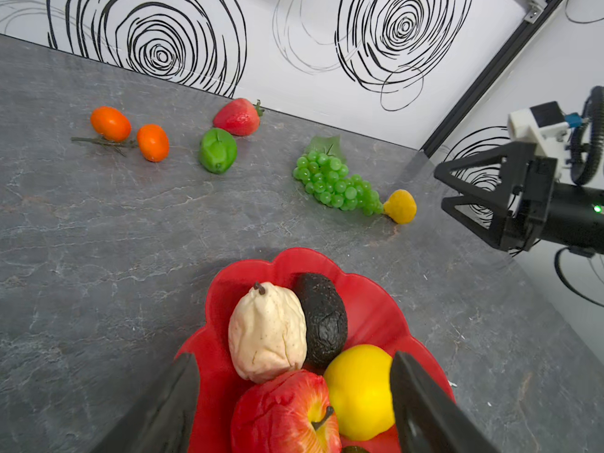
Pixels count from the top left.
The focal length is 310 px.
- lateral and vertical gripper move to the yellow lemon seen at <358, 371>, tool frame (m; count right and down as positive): 0.053, 0.150
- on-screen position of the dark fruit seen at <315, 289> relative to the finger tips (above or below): above
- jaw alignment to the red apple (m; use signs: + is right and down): -0.005, 0.121
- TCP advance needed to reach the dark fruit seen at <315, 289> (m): 0.165
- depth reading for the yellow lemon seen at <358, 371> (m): 0.252
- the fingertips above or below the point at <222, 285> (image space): below
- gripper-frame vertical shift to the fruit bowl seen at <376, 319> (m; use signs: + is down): 0.182
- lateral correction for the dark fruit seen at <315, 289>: right
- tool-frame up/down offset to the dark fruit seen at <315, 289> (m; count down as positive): 0.127
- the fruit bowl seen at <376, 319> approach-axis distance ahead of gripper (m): 0.179
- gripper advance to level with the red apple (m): 0.050
